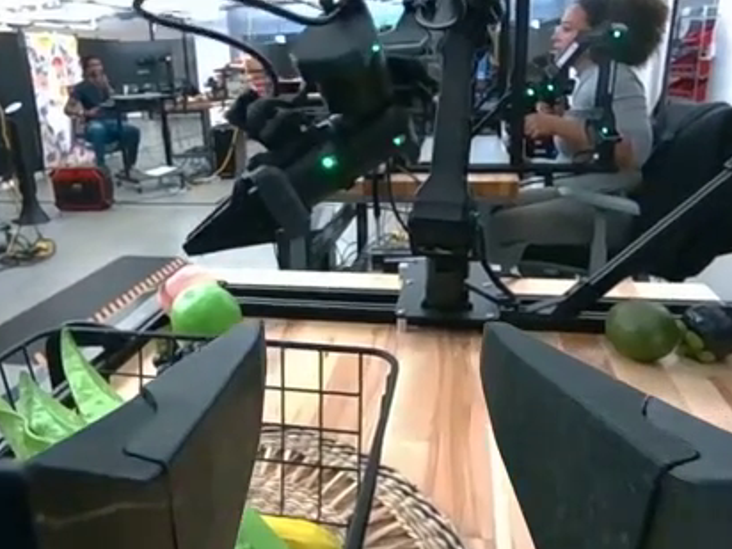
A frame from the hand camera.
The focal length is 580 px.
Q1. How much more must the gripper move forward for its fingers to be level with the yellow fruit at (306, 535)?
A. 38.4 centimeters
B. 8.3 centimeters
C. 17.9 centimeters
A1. C. 17.9 centimeters

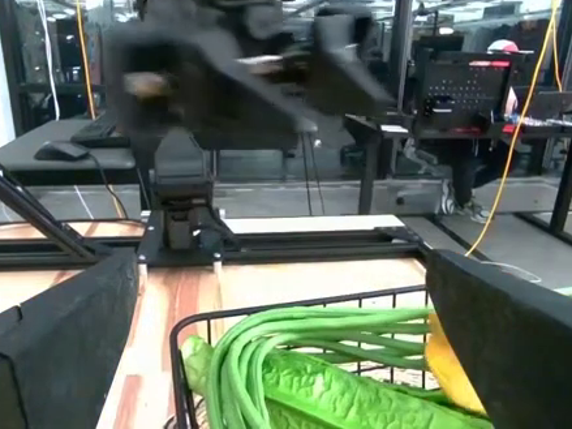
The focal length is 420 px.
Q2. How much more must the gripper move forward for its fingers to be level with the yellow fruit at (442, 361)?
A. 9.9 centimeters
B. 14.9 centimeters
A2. A. 9.9 centimeters

